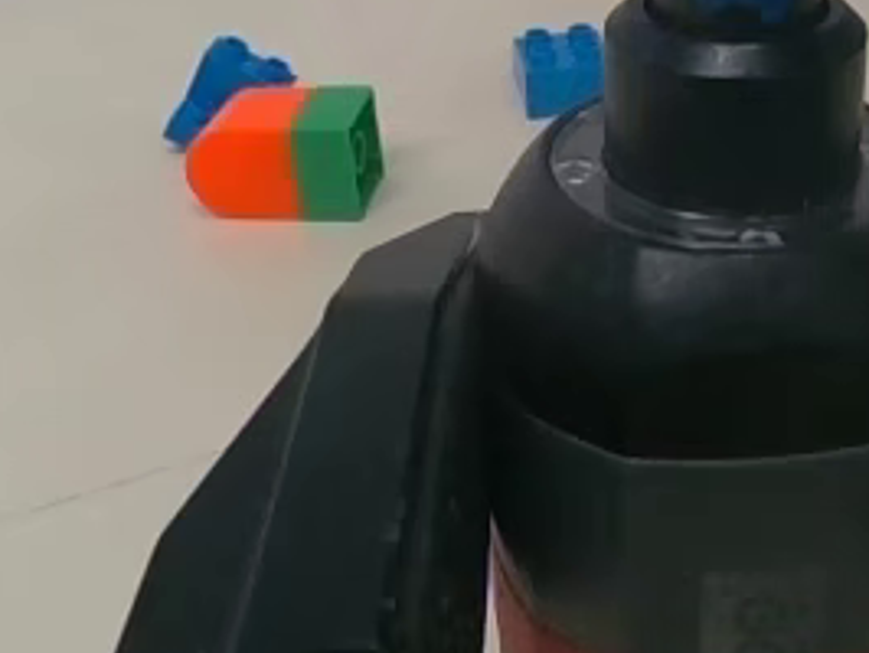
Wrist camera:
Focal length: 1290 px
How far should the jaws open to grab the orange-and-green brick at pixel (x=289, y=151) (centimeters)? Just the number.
5.5
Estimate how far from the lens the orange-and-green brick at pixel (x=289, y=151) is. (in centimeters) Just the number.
36.8
